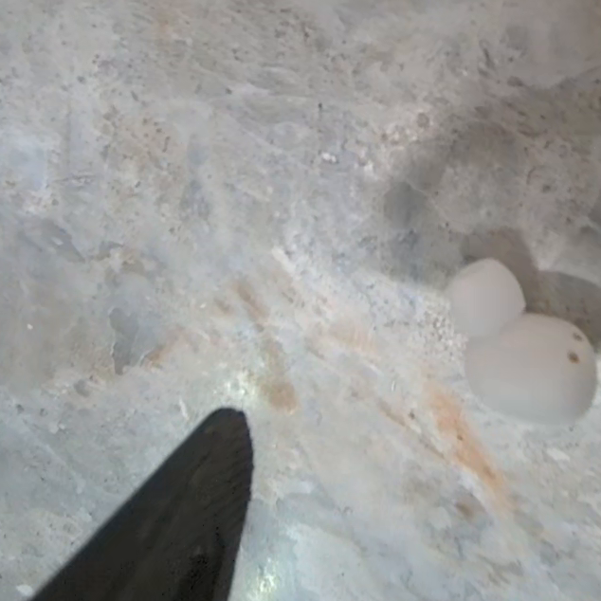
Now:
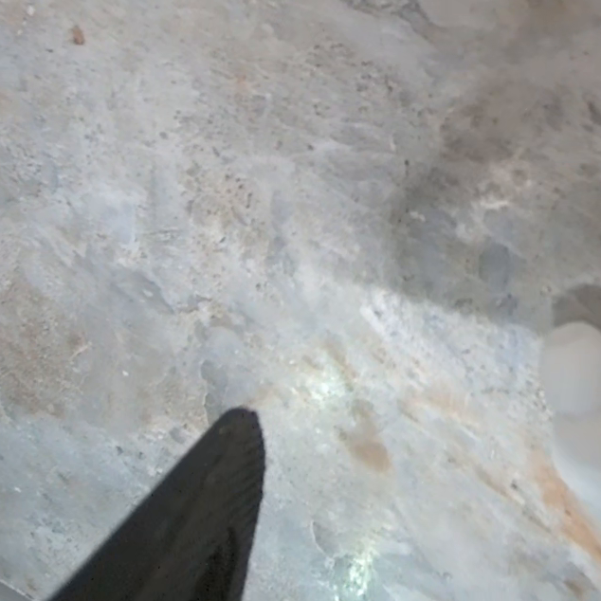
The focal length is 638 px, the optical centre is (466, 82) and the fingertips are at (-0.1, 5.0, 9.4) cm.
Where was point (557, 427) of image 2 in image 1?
[464, 353]
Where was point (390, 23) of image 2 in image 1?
out of view
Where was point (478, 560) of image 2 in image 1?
[377, 491]
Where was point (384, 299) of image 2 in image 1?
[295, 239]
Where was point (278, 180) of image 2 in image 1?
[195, 124]
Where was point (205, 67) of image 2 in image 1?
[126, 11]
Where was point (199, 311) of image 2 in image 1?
[111, 258]
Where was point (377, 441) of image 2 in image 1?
[285, 380]
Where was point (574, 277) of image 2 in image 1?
[469, 211]
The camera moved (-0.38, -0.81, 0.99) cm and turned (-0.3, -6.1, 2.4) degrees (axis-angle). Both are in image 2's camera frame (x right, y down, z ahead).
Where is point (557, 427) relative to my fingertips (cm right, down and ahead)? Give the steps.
In image 1: (464, 353)
Lens distortion: small
Corrected for the turn = (464, 353) rotated by (0.3, 6.1, -2.4) degrees = (543, 349)
Disparity in y = 349 - 427 = -78 px
Pixels from centre = 349 - 82 = 267 px
Depth = (focal length * move down - pixels from centre * move ahead) / disparity = (638 * (-0.81) - 267 * 0.99) / (-78) = (-516.78 - 264.33) / (-78) = -781.11 / (-78) = 10.0 cm
Right of the camera ≈ 1.4 cm
Down from the camera ≈ 5.0 cm
From the fingertips = (right, down, depth) - fingertips = (1.4, 5.0, 10.0) - (-0.1, 5.0, 9.4) = (1.5, 0.0, 0.6) cm
Between the fingers? yes
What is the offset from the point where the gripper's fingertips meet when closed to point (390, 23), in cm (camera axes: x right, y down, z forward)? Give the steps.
In image 1: out of view, so can't triangulate
Depth ≈ 9.5 cm
Right of the camera = (x - centre x) * depth / focal length = (390 - 466) * 9.5 / 638 = -1.1 cm
Down from the camera = (y - centre y) * depth / focal length = (23 - 82) * 9.5 / 638 = -0.9 cm
From the fingertips = (right, down, depth) - fingertips = (-1.1, -0.9, 9.5) - (-0.1, 5.0, 9.4) = (-1.0, -5.9, 0.1) cm
Between the fingers? no
